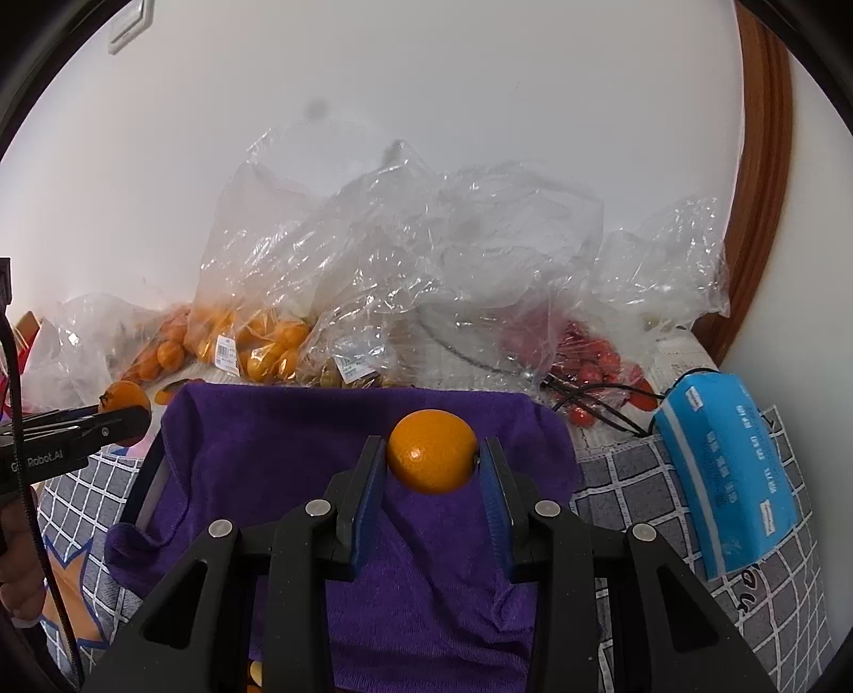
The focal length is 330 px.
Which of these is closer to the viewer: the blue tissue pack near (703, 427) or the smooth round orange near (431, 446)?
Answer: The smooth round orange
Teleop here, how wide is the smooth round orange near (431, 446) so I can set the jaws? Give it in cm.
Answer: 3.1cm
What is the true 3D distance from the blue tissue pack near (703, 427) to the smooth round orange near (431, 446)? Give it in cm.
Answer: 20.5cm
